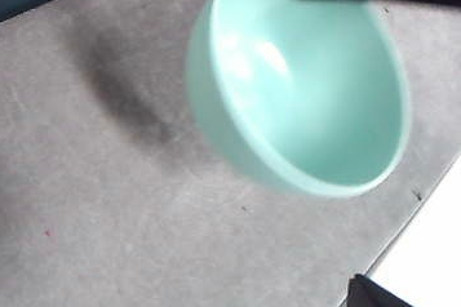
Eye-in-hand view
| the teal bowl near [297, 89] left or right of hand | right |
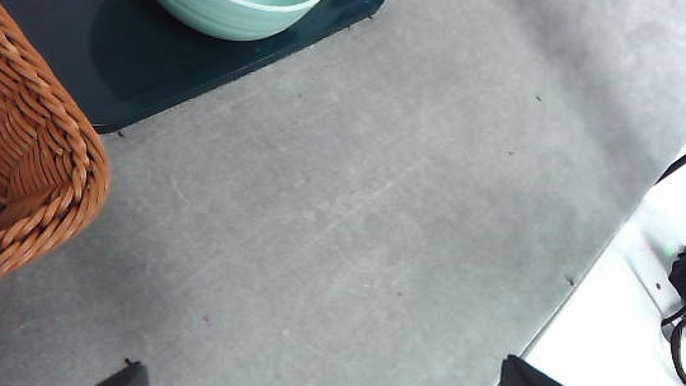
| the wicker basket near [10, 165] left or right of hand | left |
